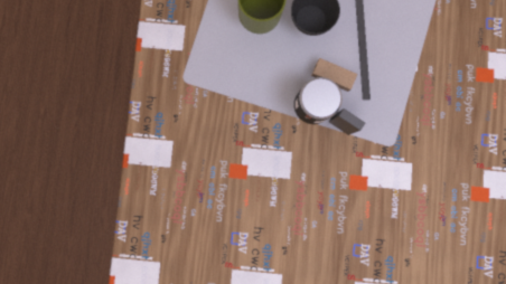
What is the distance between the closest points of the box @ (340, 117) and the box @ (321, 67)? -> ~53 mm
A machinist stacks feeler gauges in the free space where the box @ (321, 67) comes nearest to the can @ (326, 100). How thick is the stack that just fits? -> ~14 mm
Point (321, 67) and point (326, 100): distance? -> ~106 mm
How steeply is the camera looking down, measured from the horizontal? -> ~86 degrees
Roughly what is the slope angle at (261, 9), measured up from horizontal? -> ~0 degrees
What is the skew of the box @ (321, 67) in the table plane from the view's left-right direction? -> ~24 degrees
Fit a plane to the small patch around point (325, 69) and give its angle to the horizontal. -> ~1 degree
